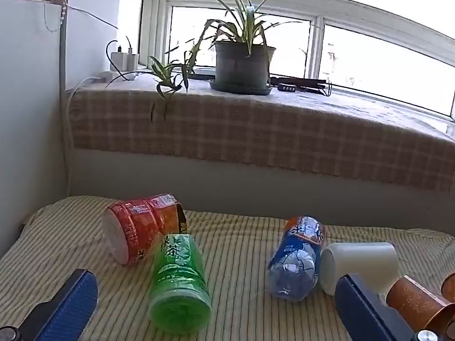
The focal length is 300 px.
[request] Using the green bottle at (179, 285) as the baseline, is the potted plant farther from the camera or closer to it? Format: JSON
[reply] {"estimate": "farther"}
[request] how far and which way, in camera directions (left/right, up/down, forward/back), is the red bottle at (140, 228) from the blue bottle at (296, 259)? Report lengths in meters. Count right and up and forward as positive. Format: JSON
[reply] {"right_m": -0.183, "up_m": 0.033, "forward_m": 0.029}
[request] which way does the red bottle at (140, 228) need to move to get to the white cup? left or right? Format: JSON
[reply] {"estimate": "right"}
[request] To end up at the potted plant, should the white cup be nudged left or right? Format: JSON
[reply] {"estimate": "left"}
